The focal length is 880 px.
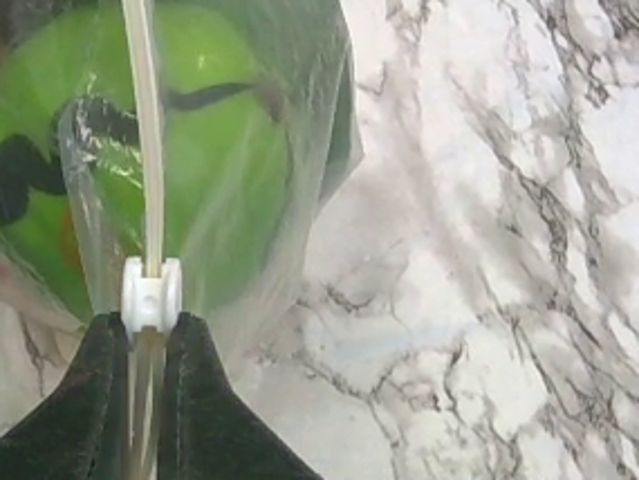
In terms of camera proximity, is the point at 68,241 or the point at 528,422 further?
the point at 528,422

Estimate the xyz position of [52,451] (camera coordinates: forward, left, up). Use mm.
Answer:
(86, 27, -21)

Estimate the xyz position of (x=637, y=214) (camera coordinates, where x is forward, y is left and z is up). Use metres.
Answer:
(0.409, -0.138, 0.012)

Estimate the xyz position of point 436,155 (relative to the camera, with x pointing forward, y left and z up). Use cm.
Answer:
(39.7, -5.0, 3.7)

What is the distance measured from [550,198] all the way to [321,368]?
131mm

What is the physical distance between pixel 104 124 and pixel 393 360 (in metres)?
0.214

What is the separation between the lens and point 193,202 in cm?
17.4

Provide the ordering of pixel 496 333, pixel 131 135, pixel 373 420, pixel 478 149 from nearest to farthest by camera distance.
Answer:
1. pixel 131 135
2. pixel 373 420
3. pixel 496 333
4. pixel 478 149

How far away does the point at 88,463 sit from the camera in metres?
0.084

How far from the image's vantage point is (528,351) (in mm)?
374

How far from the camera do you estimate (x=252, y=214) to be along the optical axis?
194 millimetres

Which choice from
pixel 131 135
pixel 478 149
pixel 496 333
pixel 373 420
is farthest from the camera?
pixel 478 149

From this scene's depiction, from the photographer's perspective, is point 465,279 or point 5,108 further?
point 465,279

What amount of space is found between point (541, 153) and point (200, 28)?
0.254 metres

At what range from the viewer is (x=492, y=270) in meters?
0.384

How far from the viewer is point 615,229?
15.90 inches

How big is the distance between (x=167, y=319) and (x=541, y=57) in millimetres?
333

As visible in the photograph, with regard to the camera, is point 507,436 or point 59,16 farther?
point 507,436

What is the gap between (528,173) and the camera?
404 mm

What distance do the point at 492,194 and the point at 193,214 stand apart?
24.5 centimetres

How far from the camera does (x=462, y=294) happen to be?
377mm

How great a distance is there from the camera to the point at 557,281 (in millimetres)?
389

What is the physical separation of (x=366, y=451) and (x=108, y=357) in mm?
240
